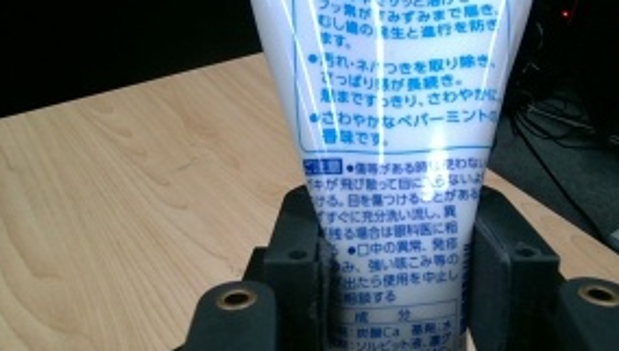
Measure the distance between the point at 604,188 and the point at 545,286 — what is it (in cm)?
160.1

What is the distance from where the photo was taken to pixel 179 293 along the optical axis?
315 mm

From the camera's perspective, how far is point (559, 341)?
0.07m

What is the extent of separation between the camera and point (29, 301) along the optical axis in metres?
0.31

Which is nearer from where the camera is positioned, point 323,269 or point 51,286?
point 323,269

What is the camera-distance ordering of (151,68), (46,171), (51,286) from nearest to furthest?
1. (51,286)
2. (46,171)
3. (151,68)

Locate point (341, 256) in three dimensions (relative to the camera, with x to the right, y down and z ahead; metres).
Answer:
(0.006, 0.014, 0.085)

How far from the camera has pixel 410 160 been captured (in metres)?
0.08

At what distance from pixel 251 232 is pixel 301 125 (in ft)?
0.93

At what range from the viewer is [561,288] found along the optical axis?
6.8 cm

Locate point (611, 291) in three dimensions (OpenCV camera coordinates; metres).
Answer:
(0.045, 0.017, 0.067)

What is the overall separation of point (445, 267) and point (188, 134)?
0.40 m

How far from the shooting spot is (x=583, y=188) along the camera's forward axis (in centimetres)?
140.1

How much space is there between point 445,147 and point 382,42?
21 mm

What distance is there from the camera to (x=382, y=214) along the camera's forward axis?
8.2cm

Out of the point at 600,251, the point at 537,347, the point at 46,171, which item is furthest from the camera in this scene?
the point at 46,171

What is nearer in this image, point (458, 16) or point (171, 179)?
point (458, 16)

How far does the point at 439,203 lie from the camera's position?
3.21 inches

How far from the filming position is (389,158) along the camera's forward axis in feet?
0.27

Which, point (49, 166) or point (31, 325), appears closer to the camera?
point (31, 325)

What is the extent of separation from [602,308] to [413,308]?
3.1cm

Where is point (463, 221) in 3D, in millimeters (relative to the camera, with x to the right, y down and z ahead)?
(28, 8, 83)

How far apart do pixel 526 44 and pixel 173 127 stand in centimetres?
160.6
